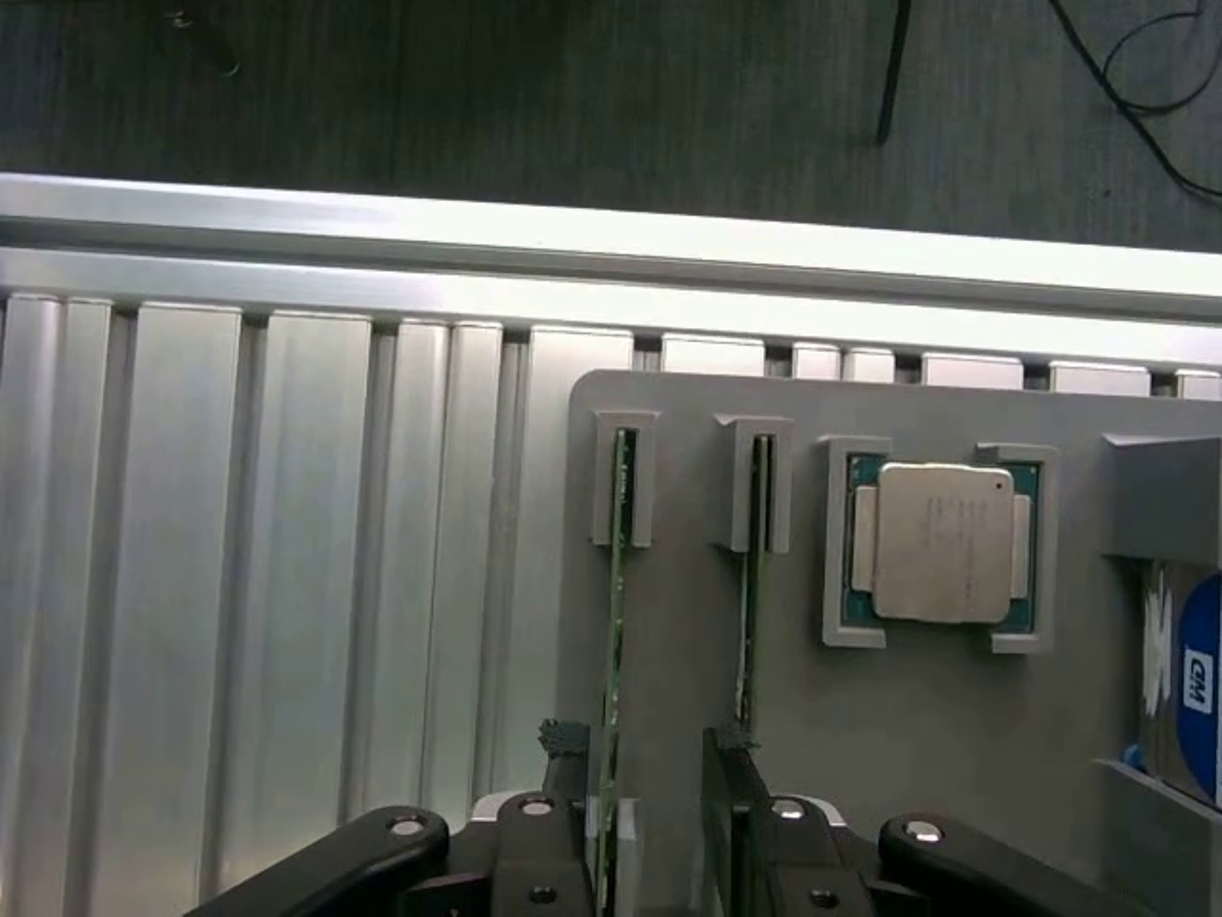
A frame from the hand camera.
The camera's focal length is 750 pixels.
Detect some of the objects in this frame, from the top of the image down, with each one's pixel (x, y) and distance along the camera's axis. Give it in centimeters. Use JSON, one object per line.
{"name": "green RAM stick", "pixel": [753, 562], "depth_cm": 19.7}
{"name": "gray plastic tray", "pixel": [938, 721], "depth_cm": 21.7}

